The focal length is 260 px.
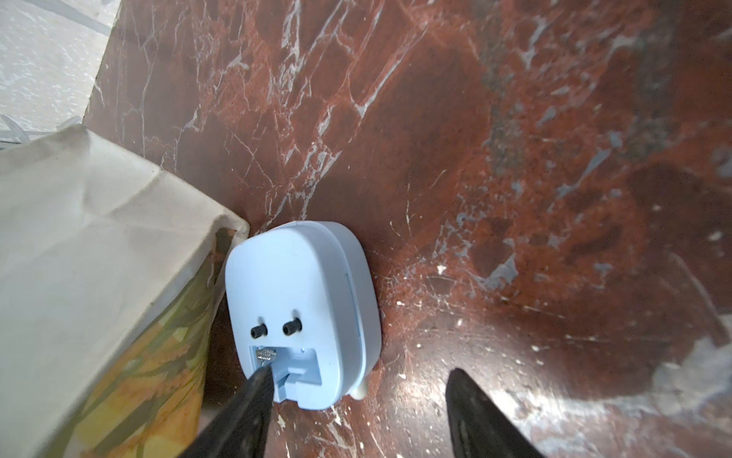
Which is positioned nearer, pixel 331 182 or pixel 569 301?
pixel 569 301

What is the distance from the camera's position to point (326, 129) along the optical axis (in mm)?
160

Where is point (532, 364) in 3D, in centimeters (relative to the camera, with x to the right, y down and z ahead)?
(6.9, 5.3, 11.0)

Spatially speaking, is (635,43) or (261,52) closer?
(635,43)

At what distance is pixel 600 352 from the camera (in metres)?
0.098

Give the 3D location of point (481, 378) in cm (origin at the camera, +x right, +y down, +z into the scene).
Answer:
(5.3, 6.5, 12.2)

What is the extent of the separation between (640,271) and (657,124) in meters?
0.045

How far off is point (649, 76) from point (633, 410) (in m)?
0.106

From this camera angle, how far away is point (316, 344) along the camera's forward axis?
12.3 centimetres

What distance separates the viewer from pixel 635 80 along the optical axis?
0.089 meters

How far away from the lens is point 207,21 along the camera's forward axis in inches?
8.67

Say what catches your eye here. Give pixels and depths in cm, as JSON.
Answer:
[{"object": "light-blue alarm clock", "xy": [301, 303], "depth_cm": 12.6}]

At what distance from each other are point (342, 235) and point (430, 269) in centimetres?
4.9

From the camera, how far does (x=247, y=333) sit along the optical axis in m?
0.153

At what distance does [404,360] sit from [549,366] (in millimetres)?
66

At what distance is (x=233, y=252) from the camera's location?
156 mm

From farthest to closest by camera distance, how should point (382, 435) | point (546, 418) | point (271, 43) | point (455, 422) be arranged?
point (271, 43) > point (382, 435) > point (546, 418) > point (455, 422)

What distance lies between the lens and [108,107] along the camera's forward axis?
38.1 cm
